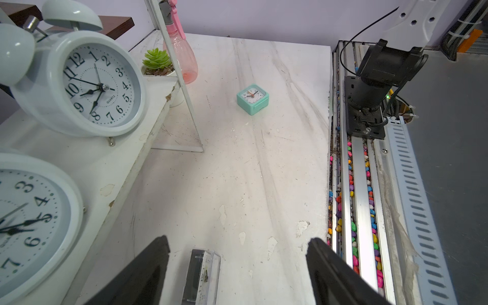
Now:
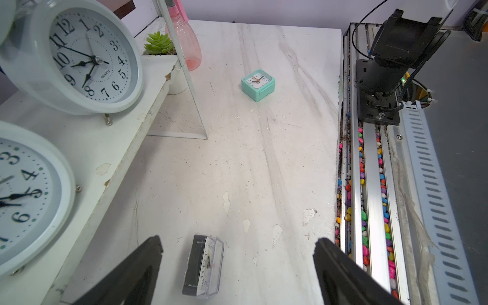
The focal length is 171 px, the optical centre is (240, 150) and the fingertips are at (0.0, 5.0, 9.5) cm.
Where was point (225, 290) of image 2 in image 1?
[222, 303]
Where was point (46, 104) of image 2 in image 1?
[52, 128]
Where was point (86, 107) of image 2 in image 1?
[92, 132]
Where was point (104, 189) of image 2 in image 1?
[108, 210]
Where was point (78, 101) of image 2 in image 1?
[86, 127]
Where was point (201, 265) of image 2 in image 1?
[199, 279]
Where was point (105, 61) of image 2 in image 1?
[111, 88]
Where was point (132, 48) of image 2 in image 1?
[136, 73]
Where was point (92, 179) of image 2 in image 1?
[97, 199]
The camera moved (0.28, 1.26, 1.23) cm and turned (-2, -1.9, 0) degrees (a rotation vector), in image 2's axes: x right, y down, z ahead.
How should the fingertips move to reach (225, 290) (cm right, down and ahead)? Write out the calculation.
Match in image 1: (222, 303)
Lens distortion: small
Without the rotation = (222, 303) rotated by (2, 1.9, 0) degrees = (228, 292)
Shift in x = 228 - 225 = 3 px, too small to triangulate
Depth by eye ~ 22.6 cm
Right of the camera ~ -2.0 cm
Down from the camera ~ 17.4 cm
Offset = (right, down, depth) - fingertips = (-2.0, 17.4, 22.6) - (0.0, 5.0, 9.5) = (-2.0, 12.4, 13.1) cm
Between the fingers? no
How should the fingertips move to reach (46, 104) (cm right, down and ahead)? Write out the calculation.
Match in image 1: (52, 128)
Lens distortion: small, but non-square pixels can throw off triangulation
Depth by eye ~ 13.7 cm
Right of the camera ~ -15.6 cm
Down from the camera ~ -3.5 cm
Offset = (right, down, depth) - fingertips = (-15.6, -3.5, 13.7) - (0.0, 5.0, 9.5) = (-15.6, -8.5, 4.2) cm
Between the fingers? no
